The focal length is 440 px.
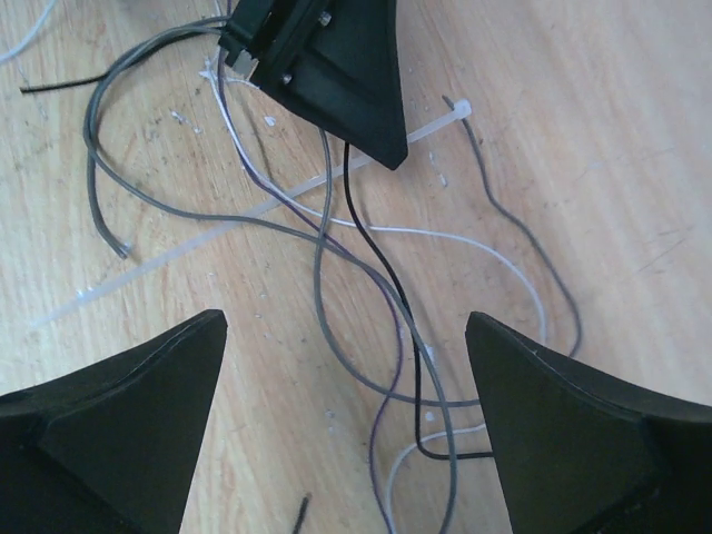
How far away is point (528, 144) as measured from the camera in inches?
11.55

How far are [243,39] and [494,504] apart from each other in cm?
25.0

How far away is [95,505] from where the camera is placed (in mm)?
74

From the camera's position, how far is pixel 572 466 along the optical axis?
81mm

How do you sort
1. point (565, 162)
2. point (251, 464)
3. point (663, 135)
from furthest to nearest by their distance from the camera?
point (663, 135) > point (565, 162) > point (251, 464)

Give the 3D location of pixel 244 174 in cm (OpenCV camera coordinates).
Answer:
(-6.4, -5.3, 24.2)

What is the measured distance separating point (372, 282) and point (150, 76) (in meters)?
0.170

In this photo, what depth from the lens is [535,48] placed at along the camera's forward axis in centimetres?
31.5

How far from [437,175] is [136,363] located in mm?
217

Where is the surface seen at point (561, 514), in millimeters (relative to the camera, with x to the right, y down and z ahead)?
(40, 48, 86)

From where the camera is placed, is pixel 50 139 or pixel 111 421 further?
pixel 50 139

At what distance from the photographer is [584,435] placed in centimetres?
7.7

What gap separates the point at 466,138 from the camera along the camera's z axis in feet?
0.928

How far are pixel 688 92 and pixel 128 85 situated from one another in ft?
1.322

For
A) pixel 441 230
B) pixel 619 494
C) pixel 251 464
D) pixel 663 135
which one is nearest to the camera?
pixel 619 494

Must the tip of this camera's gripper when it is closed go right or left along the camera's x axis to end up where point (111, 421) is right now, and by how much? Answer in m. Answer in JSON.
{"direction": "left", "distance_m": 0.039}

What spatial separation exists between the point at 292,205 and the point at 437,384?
127 mm

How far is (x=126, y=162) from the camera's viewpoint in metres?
0.229

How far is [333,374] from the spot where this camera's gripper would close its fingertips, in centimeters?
8.7

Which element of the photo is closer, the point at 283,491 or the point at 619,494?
the point at 619,494

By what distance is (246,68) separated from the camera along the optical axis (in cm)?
16.5

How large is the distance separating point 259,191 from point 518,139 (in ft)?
0.577

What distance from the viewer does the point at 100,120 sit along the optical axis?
23.1 centimetres

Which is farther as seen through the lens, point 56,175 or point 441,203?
point 441,203

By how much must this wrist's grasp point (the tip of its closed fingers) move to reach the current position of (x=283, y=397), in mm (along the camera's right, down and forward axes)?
(-32, 46, 71)

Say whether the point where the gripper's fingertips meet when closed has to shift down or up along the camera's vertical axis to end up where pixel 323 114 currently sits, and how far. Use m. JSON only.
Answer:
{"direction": "up", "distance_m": 0.091}

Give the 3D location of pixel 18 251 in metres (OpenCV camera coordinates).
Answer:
(-0.163, -0.009, 0.207)
